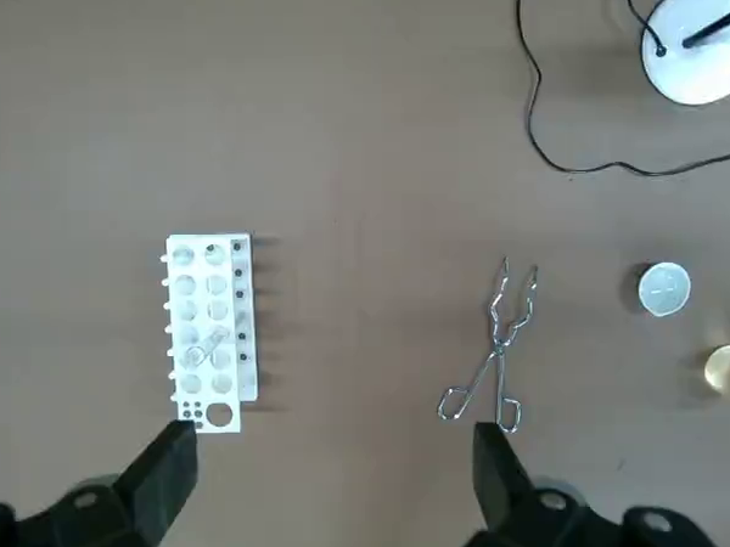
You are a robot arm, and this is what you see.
How far is the spot at x=413, y=367 from the spot at x=381, y=429 (m)? No need to be exact. Digits only.
Answer:
0.10
Estimate the camera's range to the spot at x=381, y=429. Report lengths in m. No need to be exact. Digits only.
Answer:
0.64
how far away is the spot at x=413, y=367 from the camera in this shot
Report lengths in m. No need to be exact. Digits only.
Answer:
0.62
i need the depth for the spot at x=579, y=156
Report lengths in m. No need to be exact. Digits only.
Answer:
0.59
Camera distance of the spot at x=565, y=463 (m)? No need to be exact. Digits only.
Answer:
0.65
